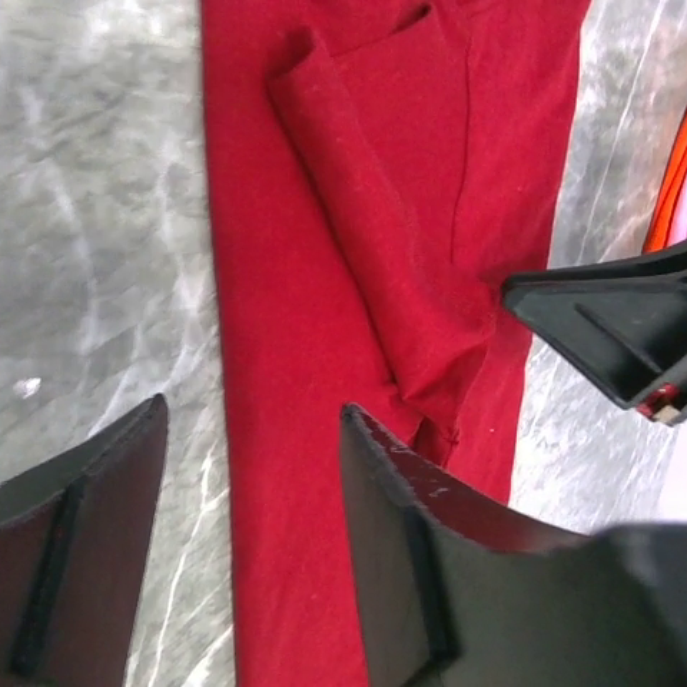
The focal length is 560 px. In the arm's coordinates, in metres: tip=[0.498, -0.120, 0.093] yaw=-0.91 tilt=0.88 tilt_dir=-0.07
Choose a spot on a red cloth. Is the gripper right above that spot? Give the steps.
Red cloth: pixel (388, 136)
Spot straight below the gripper: (130, 350)
Gap right in the picture: about 0.117 m
Gap up in the picture: about 0.081 m
Picture right, in the arm's axes = (cos(yaw), sin(yaw)) = (cos(-0.91), sin(-0.91)) = (0.614, -0.790)
Picture up, in the arm's axes = (-sin(yaw), cos(yaw)) = (0.790, 0.614)
Move = gap right * picture right + gap up * picture up = 0.117 * (0.614, -0.790) + 0.081 * (0.790, 0.614) = (0.136, -0.043) m
Goal = tip + move = (0.498, -0.120) + (0.136, -0.043) = (0.634, -0.163) m
Distance to move = sqrt(0.136^2 + (-0.043)^2) = 0.143 m
Lined up (within 0.02 m)? 0.143 >= 0.02, so no
